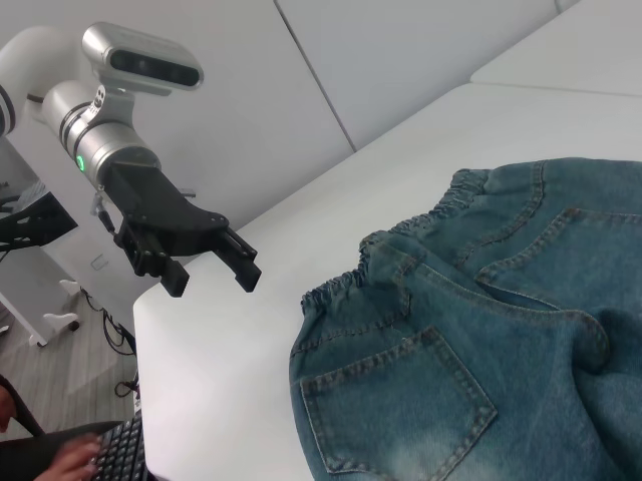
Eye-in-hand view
Depth-wise, pixel (396,357) or pixel (389,165): which comes first? Reply in plain English. The nearer one is pixel (396,357).
I'd like the distance from the camera to pixel (265,328). I need it in centimetres. Reply in plain English. Looks like 62.0 cm.
From the camera, how far is pixel (568,451) (centimetres)? Reply in plain English. Somewhere near 31.5 cm.
